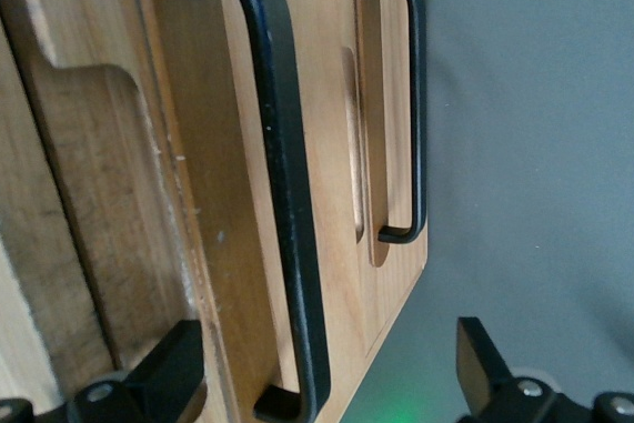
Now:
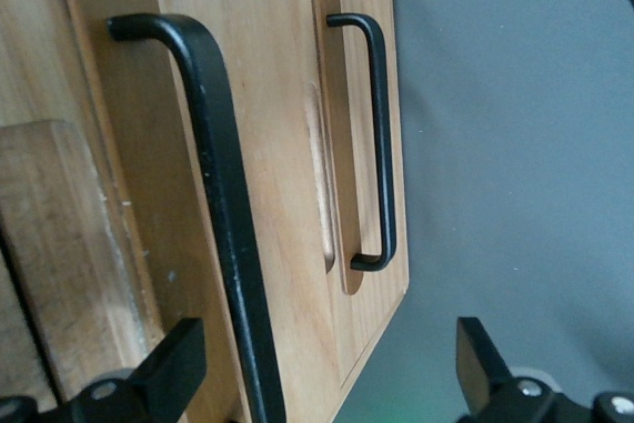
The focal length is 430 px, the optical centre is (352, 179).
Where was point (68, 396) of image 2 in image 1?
[120, 355]
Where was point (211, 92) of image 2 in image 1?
[276, 39]
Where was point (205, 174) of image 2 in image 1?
[267, 128]
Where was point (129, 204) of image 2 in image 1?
[183, 159]
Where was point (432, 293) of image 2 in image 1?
[450, 269]
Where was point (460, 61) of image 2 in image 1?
[492, 32]
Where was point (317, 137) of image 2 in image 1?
[352, 103]
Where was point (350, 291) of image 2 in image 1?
[376, 263]
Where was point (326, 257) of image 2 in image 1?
[356, 227]
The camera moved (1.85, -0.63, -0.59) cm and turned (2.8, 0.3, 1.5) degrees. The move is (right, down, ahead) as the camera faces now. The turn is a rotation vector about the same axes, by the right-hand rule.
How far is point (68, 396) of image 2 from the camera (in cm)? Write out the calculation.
Same point in image 1: (120, 355)
Lens distortion: small
Corrected for the turn = (120, 355) rotated by (-2.8, -0.3, -1.5) degrees = (117, 387)
Disparity in x = 117 − 68 = 49 px
Pixels from centre = 117 − 352 = -235 px
Depth = (focal length × move right − pixels from centre × move ahead) ÷ disparity = (430 × 1.85 − (-235) × (-0.59)) ÷ 49 = (795.5 − 138.65) ÷ 49 = 656.85 ÷ 49 = 13.4 cm
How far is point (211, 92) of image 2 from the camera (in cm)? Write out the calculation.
Same point in image 1: (276, 39)
Lens distortion: small
Corrected for the turn = (276, 39) rotated by (-2.8, -0.3, -1.5) degrees = (271, 64)
Disparity in x = 271 − 211 = 60 px
Pixels from centre = 271 − 352 = -81 px
Depth = (focal length × move right − pixels from centre × move ahead) ÷ disparity = (430 × 1.85 − (-81) × (-0.59)) ÷ 60 = (795.5 − 47.79) ÷ 60 = 747.71 ÷ 60 = 12.5 cm
